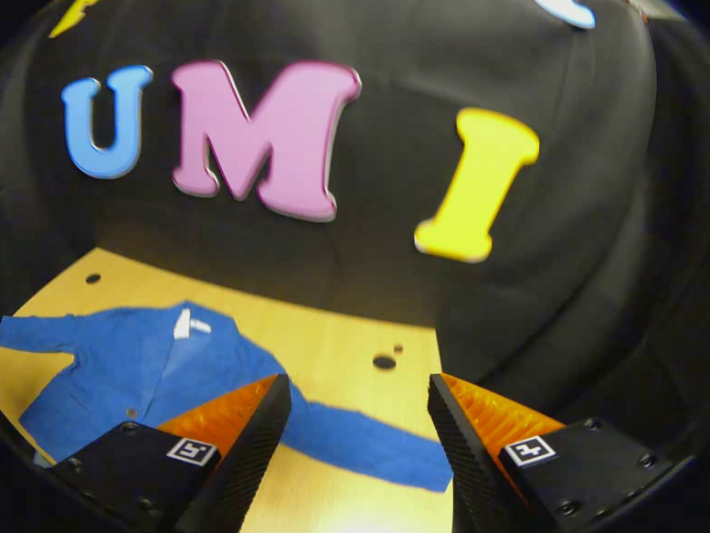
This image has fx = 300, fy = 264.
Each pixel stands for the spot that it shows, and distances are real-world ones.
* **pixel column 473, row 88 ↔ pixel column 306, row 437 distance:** 0.69 meters
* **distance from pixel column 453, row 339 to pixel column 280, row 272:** 0.47 meters
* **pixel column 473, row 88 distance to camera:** 0.35 meters
